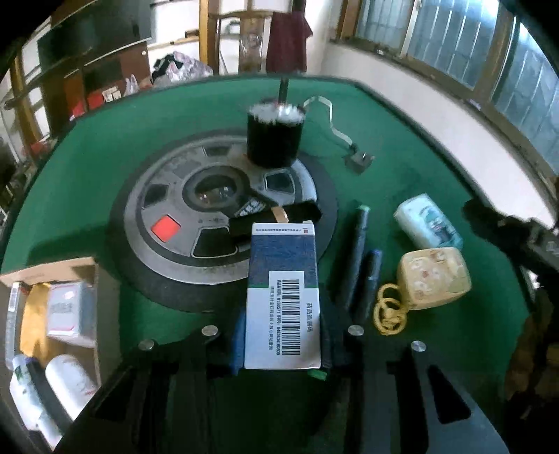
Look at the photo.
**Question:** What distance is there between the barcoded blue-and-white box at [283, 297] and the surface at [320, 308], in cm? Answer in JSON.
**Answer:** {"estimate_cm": 1.8}

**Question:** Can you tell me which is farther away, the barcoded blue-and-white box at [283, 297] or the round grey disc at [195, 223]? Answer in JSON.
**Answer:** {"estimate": "round grey disc"}

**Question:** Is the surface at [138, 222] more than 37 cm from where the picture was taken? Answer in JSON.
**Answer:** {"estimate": false}

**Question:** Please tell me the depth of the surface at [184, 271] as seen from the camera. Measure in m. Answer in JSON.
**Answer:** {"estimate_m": 0.143}

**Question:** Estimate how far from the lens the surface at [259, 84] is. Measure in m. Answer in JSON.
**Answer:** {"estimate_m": 0.383}

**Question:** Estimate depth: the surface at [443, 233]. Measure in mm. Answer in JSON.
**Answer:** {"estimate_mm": 162}

